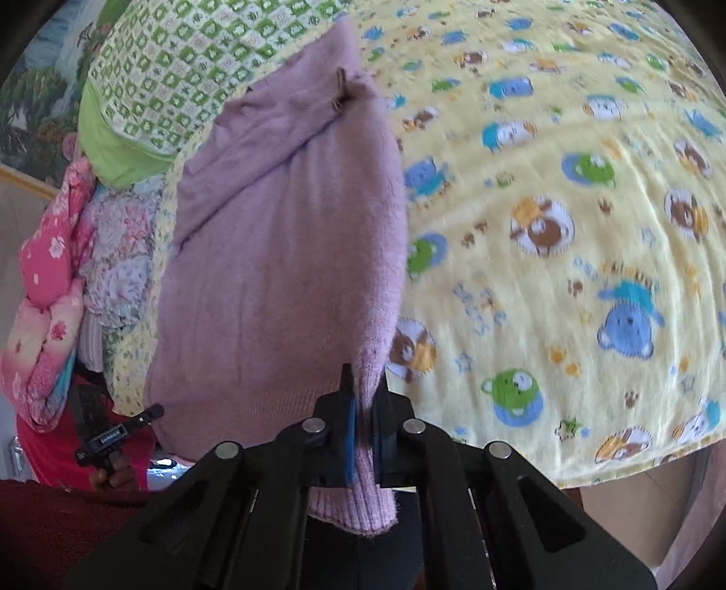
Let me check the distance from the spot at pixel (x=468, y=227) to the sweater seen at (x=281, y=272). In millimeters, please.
~155mm
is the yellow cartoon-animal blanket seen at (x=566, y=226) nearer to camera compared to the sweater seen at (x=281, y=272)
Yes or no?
Yes
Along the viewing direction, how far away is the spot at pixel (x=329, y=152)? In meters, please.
Close to 0.237m.
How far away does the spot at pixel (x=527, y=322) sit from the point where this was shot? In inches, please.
4.5in.
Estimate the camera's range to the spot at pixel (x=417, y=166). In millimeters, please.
Close to 176mm.
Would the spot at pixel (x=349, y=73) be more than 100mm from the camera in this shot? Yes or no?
Yes
